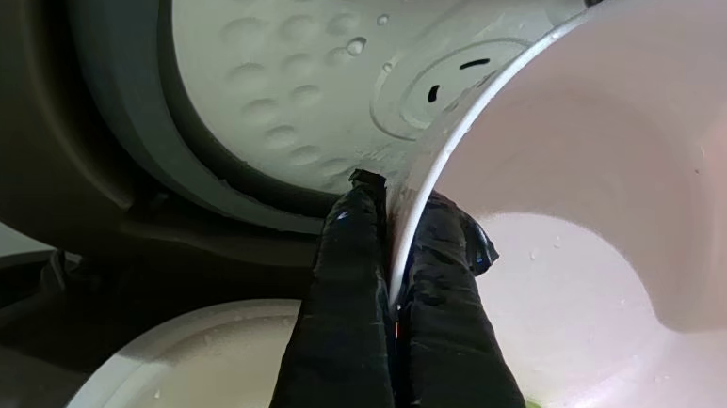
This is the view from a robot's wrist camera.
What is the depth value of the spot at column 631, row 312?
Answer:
Its depth is about 17.8 cm.
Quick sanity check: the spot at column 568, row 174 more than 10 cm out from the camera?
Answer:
Yep
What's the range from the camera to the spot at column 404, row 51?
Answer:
16.7 cm or so.
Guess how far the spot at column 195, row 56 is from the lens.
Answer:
14.1 cm from the camera.
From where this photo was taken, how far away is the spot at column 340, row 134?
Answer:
19.0 cm from the camera.
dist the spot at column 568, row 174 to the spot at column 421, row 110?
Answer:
Straight line: 5.2 cm.
